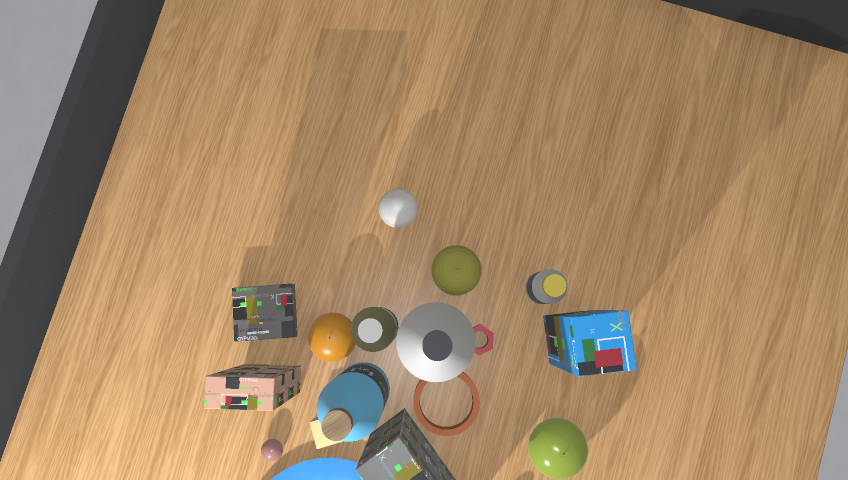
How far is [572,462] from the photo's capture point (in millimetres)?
878

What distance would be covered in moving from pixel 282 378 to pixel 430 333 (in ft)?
0.878

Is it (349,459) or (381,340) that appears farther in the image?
(349,459)

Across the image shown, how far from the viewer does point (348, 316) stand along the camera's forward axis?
3.180 ft

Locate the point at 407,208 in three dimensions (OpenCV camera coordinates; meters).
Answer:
(-0.023, -0.044, 0.932)

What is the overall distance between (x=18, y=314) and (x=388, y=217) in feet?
1.677

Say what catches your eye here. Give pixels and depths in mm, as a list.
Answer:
- ball (398, 208): 928 mm

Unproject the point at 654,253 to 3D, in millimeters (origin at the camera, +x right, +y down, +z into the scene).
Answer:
(340, 20, 979)

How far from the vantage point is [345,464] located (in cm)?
93.2

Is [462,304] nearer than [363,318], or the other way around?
[363,318]

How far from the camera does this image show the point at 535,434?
0.904 meters

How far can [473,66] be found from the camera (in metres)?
1.008

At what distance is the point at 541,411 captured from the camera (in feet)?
3.134

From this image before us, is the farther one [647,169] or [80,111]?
[647,169]

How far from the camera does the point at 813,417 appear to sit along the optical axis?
37.59 inches

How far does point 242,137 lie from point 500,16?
433mm

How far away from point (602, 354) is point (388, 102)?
0.485 meters

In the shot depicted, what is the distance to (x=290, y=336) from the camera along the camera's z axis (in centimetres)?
93.8
